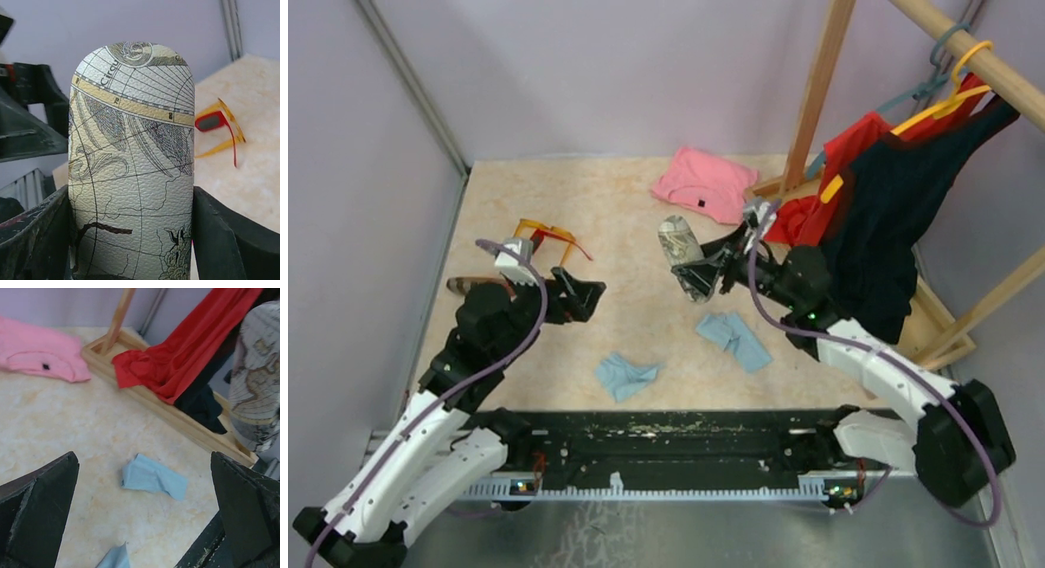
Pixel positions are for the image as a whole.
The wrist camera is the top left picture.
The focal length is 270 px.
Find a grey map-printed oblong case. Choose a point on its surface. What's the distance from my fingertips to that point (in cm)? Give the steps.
Where the fingertips would meet: at (135, 191), depth ≈ 14.9 cm
Grey map-printed oblong case: at (132, 125), depth ≈ 11.1 cm
Forward = object depth − fingertip depth = 11.1 − 14.9 = -3.8 cm
Right of the fingertips ≈ 0.0 cm
Down from the fingertips ≈ -3.2 cm
Distance = √(forward² + right² + down²) = √((-3.8)² + 0.0² + (-3.2)²) = 5.0 cm
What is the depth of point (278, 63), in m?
0.740
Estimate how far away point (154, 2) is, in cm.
71.8
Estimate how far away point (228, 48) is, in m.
0.869
